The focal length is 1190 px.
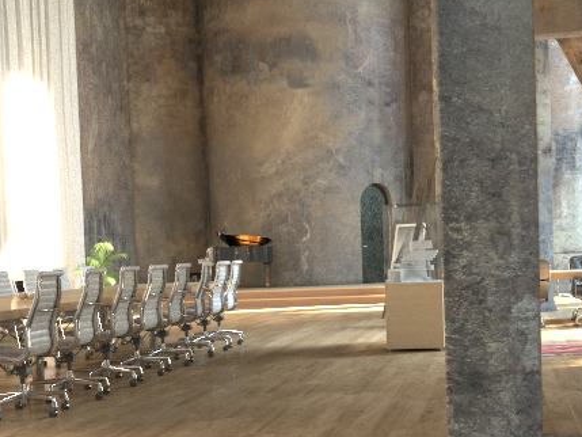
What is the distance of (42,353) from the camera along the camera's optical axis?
27.9 feet

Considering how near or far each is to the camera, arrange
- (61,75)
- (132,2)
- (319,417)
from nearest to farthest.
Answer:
(319,417) < (61,75) < (132,2)

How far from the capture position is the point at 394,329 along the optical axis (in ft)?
41.1

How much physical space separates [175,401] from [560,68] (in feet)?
63.3

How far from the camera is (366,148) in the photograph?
27.6 metres

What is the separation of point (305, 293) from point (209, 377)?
14542mm

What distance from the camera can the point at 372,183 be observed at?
27.9m

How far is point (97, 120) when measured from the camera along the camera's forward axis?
1019 inches

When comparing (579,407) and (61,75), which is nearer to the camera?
(579,407)

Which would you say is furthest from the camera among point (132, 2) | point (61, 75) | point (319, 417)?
point (132, 2)

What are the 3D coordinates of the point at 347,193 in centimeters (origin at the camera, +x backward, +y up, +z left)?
(-2737, 54, -128)

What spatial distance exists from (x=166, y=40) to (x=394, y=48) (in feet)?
17.6

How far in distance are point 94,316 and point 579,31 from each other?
657 cm

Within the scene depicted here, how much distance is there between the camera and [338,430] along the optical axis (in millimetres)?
7084

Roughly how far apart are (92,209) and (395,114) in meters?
7.53

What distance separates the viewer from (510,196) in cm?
571

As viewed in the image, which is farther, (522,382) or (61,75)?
(61,75)

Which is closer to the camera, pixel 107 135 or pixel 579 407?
pixel 579 407

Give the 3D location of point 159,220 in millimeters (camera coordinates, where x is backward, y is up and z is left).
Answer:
(-28421, -60, 3142)

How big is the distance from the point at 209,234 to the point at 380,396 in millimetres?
20991

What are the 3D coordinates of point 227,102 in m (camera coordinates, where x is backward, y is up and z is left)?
(-28.22, 2.68, 1.51)

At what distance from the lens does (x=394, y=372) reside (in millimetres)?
10421

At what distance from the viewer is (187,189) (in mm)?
28946
